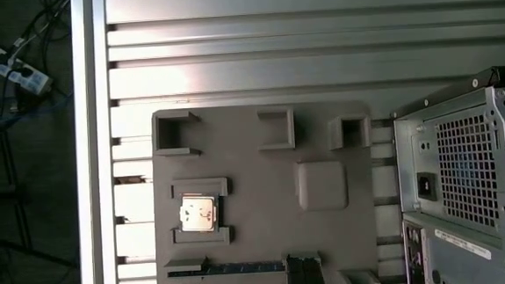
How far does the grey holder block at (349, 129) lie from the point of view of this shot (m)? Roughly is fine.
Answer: 0.34 metres
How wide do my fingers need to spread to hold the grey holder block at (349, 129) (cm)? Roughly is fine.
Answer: 4 centimetres
